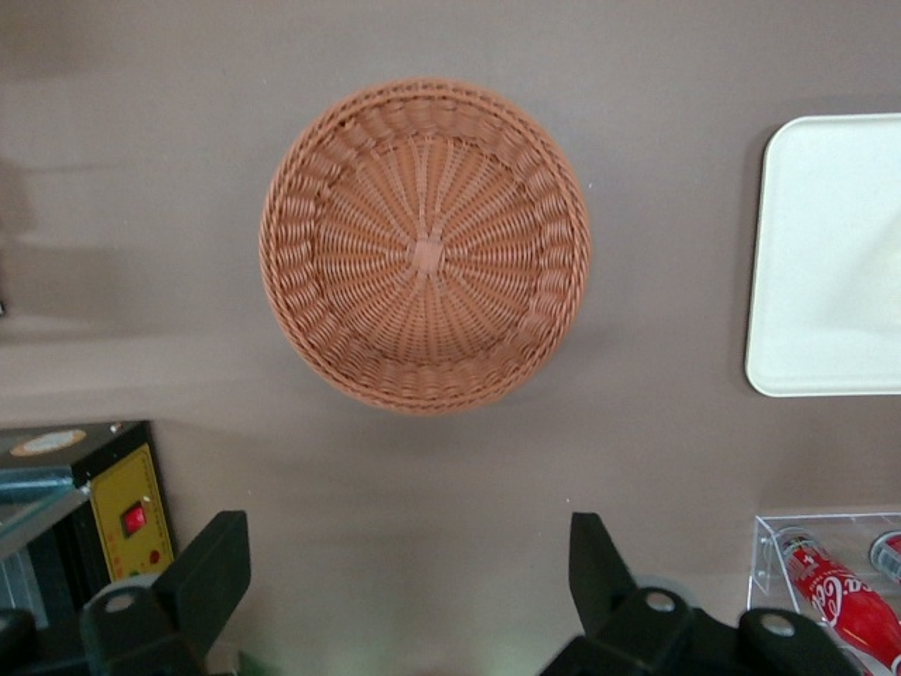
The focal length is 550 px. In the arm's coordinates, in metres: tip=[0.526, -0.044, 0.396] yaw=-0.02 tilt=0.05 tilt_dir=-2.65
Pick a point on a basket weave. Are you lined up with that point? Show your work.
Basket weave: pixel (427, 242)
Where the gripper would land: (456, 325)
Offset right in the picture: about -0.028 m
Offset up in the picture: about 0.079 m
Picture right, in the arm's axes = (cos(yaw), sin(yaw)) = (cos(-0.02), sin(-0.02)) = (1.000, -0.020)
Picture up, in the arm's axes = (-sin(yaw), cos(yaw)) = (0.020, 1.000)
Move = offset right * picture right + offset up * picture up = -0.028 * (1.000, -0.020) + 0.079 * (0.020, 1.000) = (-0.026, 0.080) m
New position = tip + move = (0.526, -0.044) + (-0.026, 0.080) = (0.500, 0.036) m
Length of the move = sqrt((-0.026)^2 + 0.080^2) = 0.084 m
Lined up (within 0.02 m)? 0.084 >= 0.02, so no
